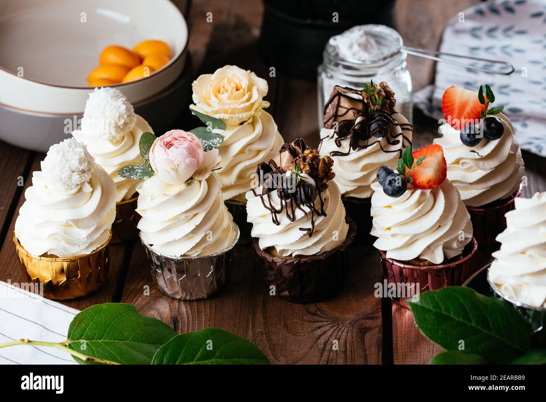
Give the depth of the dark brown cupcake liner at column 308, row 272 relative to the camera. 71.6 centimetres
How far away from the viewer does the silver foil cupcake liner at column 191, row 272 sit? 72.2 centimetres
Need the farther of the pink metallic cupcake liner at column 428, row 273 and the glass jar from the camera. the glass jar
